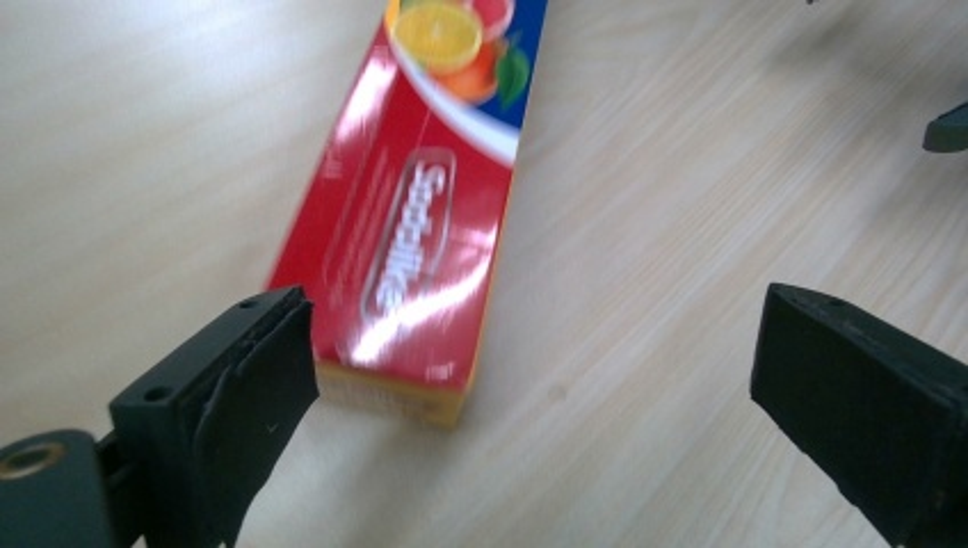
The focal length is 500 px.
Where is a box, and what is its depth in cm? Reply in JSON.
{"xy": [391, 245], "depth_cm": 14.6}
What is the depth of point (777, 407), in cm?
8.9
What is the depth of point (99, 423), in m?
0.147
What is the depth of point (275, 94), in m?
0.206
